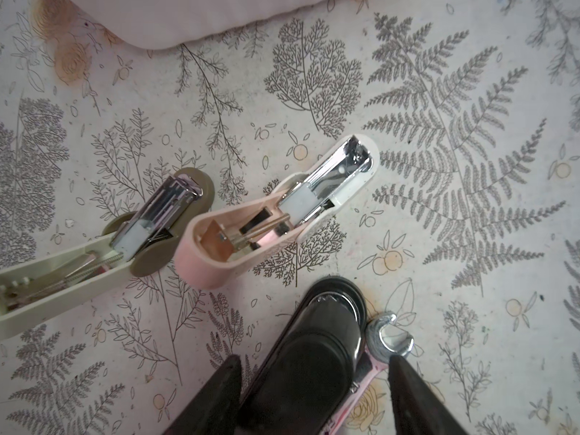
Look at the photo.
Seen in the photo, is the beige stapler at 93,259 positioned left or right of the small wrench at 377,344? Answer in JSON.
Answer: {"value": "left"}
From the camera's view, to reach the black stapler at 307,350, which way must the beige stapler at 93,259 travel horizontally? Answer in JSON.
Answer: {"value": "right"}
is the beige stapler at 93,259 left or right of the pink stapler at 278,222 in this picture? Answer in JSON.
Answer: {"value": "left"}
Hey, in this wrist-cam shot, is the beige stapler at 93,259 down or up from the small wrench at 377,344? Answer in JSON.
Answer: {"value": "up"}
